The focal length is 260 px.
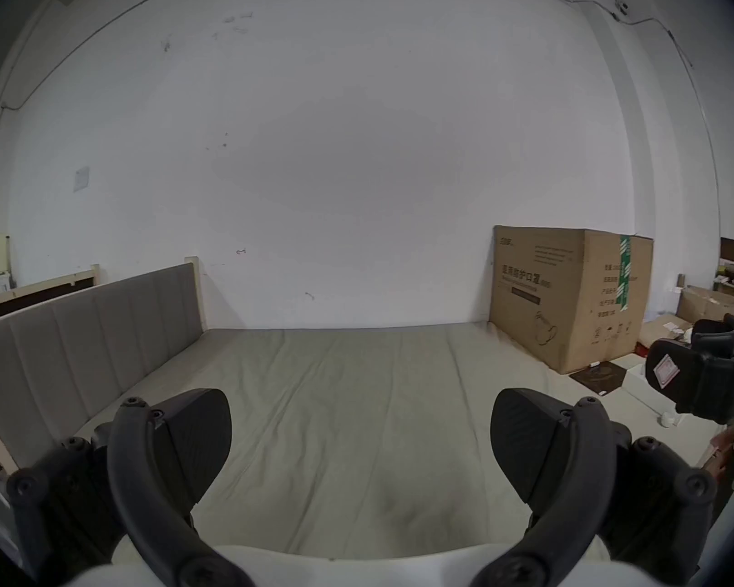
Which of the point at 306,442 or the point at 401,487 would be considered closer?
the point at 401,487

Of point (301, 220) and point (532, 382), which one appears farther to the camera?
point (301, 220)

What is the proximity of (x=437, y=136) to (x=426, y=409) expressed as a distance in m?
1.156

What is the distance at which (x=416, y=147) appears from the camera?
3.521 ft

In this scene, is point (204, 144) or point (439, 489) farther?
point (204, 144)

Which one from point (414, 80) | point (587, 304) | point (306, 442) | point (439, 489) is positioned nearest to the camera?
point (439, 489)

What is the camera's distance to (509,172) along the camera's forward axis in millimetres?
1113

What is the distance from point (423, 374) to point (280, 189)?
3.220 feet

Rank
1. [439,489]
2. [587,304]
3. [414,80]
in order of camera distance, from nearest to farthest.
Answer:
[439,489] < [587,304] < [414,80]

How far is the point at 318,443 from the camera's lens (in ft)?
1.711

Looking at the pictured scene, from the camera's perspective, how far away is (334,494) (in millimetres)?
390

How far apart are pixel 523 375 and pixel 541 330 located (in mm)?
228

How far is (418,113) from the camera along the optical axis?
40.49 inches

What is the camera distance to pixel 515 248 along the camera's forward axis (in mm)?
1025

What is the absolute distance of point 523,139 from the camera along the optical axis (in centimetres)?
106.3

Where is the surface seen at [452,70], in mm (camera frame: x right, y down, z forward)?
(457, -1149, 960)

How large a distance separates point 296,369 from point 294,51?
1.511 m

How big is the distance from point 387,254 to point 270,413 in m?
0.844

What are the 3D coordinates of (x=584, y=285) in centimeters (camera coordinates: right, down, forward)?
(69.6, -1.1, 64.0)

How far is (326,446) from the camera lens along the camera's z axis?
515mm

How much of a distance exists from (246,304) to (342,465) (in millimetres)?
967

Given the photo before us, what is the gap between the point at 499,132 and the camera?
105.5cm

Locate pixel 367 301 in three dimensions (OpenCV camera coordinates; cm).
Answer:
(0.2, 3.6, 123.6)
